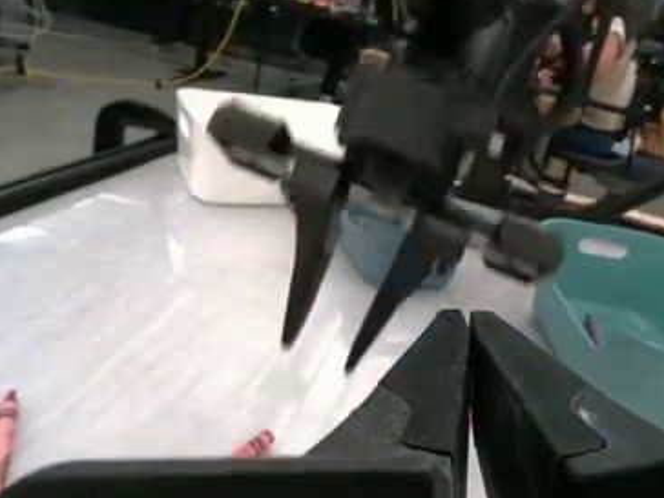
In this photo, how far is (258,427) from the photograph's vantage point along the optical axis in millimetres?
328

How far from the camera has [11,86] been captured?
3.147m

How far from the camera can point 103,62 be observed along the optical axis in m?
3.691

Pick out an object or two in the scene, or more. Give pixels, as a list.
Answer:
- crayons (256, 446)

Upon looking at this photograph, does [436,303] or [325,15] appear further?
[325,15]

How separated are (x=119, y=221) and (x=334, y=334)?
8.85 inches

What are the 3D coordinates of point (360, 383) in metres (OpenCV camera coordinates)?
(0.019, 0.085, 0.378)

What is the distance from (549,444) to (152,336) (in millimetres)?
358

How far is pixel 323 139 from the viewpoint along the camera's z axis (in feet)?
2.344

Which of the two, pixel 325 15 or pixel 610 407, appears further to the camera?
pixel 325 15

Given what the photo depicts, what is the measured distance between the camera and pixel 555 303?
447 millimetres

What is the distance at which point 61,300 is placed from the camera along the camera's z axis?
16.19 inches

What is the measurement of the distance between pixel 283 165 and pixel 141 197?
1.074 feet

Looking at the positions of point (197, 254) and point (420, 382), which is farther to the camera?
point (197, 254)

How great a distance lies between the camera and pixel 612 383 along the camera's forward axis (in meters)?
0.357

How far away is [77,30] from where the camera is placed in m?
3.872

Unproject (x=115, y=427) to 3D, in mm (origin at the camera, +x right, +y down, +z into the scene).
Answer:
(-106, 89, 313)

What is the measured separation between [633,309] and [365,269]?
0.860 ft
